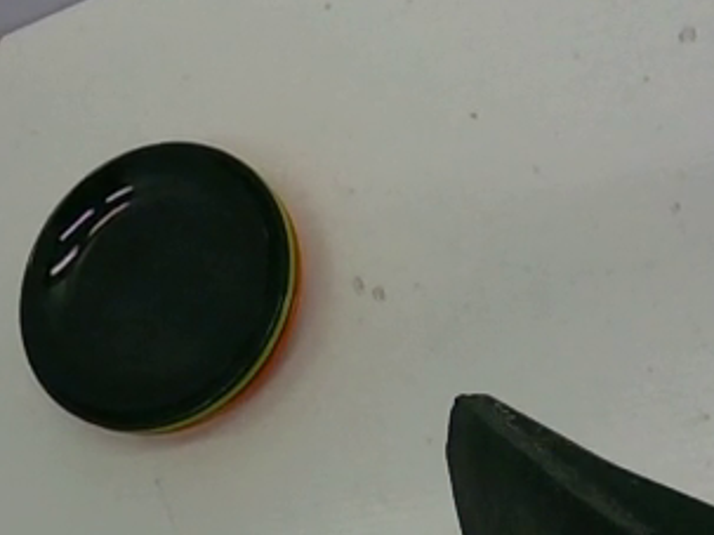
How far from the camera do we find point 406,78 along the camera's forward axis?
1.565ft

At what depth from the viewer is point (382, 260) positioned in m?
0.449

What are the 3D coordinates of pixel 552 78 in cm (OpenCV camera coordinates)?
(8.9, -8.7, 45.4)

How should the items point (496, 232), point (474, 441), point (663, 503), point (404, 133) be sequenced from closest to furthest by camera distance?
point (663, 503), point (474, 441), point (496, 232), point (404, 133)

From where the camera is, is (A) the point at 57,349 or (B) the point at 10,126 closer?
(A) the point at 57,349

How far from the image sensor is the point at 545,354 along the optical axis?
41.3cm

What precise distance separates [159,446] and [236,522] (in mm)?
57

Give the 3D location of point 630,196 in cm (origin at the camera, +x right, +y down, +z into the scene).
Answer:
(11.7, -3.0, 42.6)

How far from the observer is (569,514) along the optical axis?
0.105 meters

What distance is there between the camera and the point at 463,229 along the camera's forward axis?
442 millimetres

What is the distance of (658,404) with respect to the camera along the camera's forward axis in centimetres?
39.4

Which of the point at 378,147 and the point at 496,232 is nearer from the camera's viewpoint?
the point at 496,232

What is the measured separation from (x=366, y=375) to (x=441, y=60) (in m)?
0.163

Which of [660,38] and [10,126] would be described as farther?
[10,126]

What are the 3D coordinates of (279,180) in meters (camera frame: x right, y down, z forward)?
(-0.041, -0.045, 0.481)

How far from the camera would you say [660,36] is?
1.461 ft

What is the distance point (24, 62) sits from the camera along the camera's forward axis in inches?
22.13

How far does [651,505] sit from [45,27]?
0.547 metres

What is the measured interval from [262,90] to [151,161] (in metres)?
0.072

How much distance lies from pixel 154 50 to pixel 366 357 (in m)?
0.230

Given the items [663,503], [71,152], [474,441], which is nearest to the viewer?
[663,503]

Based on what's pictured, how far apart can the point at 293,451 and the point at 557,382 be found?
12.2 cm

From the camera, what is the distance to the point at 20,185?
0.533 meters
